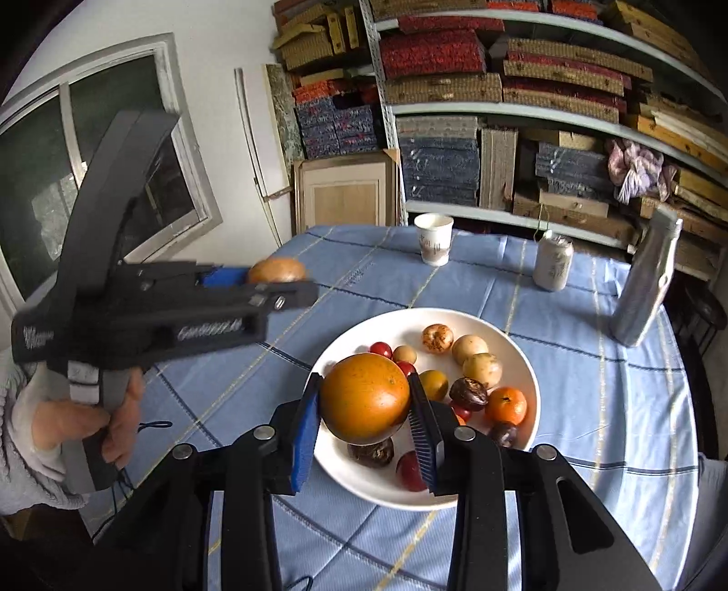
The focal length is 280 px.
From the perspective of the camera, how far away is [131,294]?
8.0 cm

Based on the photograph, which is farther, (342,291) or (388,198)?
(388,198)

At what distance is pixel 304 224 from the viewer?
1.580 m

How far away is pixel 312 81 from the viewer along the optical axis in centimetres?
120.4

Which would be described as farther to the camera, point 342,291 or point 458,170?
point 458,170

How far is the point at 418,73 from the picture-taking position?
0.866 m

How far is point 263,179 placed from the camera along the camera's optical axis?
138.5 centimetres

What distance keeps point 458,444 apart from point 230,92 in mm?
1668

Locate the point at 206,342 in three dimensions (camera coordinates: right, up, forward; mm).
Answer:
(-61, -12, 94)

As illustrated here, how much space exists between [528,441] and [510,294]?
27.5 cm

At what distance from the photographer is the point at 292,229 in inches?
66.45

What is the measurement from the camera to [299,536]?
0.201 meters

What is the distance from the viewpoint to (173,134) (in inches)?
36.05

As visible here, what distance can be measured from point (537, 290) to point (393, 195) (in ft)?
3.229

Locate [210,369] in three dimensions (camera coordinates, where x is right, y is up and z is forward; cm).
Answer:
(-25.0, -9.6, 39.4)

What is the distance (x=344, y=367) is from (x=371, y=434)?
2.8cm

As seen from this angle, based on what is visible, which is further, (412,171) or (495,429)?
(412,171)
